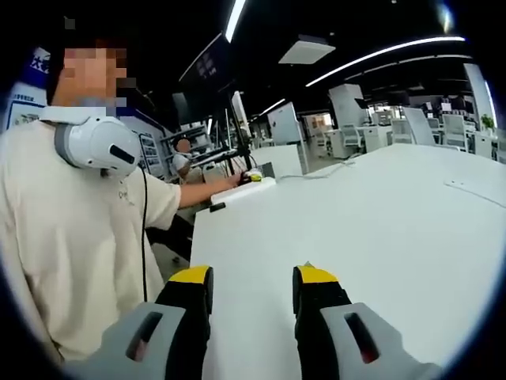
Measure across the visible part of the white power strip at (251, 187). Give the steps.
True size ≈ 22.9 cm
Opposite edges: (211, 201), (275, 180)
Apparent size = sqrt((275 - 211)^2 + (201 - 180)^2) = 67 px
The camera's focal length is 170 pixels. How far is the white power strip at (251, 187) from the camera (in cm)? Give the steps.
Distance = focal length * true size / apparent size = 170 * 22.9 / 67 = 58.1 cm
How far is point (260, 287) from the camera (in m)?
0.175
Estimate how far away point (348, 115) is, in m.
4.950
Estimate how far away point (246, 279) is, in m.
0.195
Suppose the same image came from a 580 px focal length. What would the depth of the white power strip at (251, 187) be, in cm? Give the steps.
Distance = focal length * true size / apparent size = 580 * 22.9 / 67 = 198.2 cm
